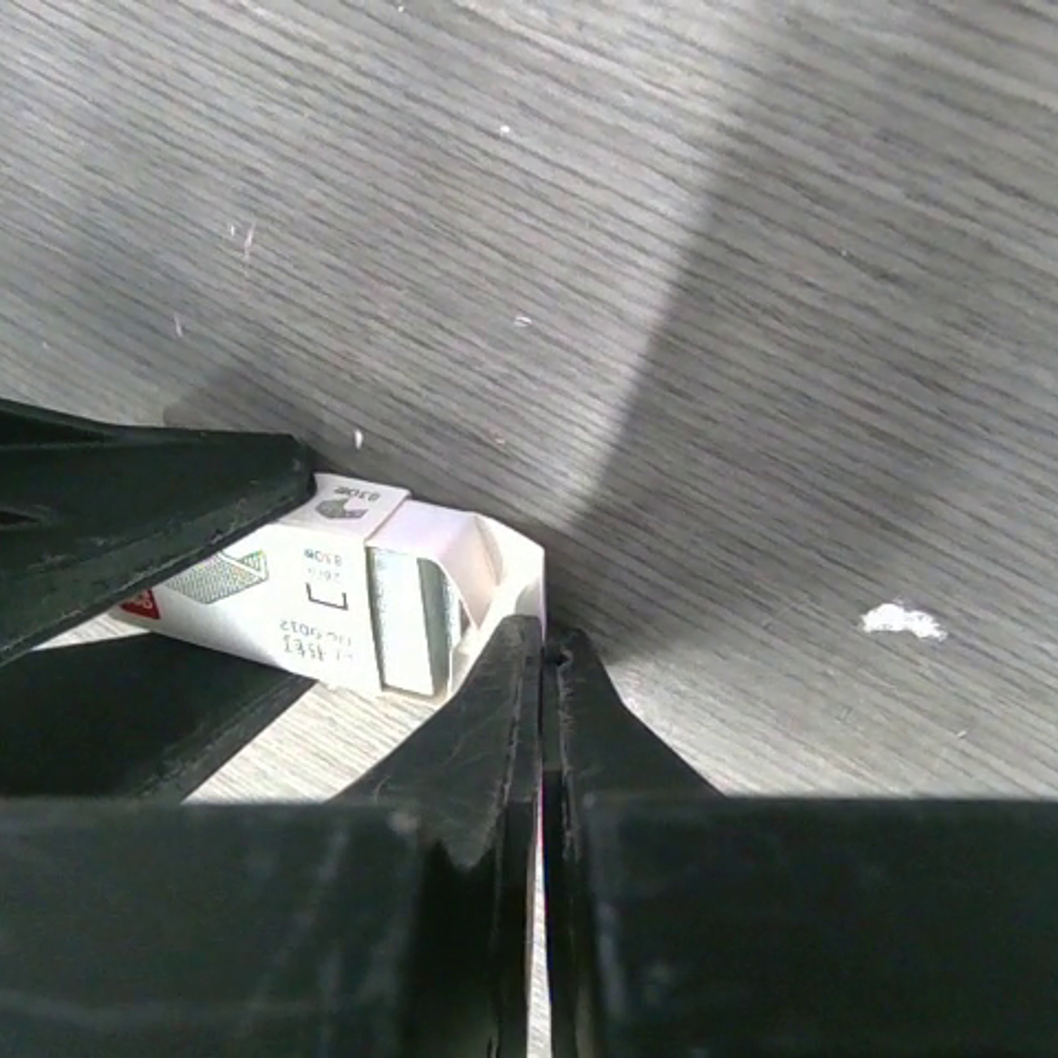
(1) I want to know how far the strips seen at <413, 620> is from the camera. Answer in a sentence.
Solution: The strips seen at <413, 620> sits 14.3cm from the camera.
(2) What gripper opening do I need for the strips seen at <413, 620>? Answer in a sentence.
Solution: A gripper closing on the strips seen at <413, 620> needs an opening of about 1.3cm.
